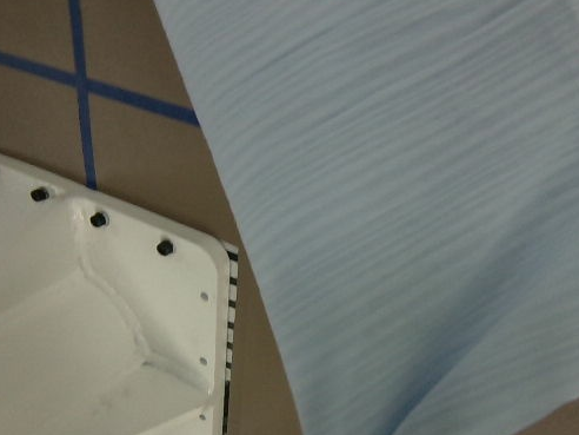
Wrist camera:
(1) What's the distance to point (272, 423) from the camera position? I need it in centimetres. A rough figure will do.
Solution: 43 centimetres.
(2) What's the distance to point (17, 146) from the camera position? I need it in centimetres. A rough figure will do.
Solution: 45 centimetres.
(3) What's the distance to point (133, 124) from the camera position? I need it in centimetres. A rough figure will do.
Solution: 38 centimetres.
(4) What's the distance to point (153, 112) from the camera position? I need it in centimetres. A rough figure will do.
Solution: 36 centimetres.
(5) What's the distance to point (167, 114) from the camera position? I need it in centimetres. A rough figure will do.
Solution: 35 centimetres.
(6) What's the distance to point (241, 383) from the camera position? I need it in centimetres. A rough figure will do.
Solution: 43 centimetres.
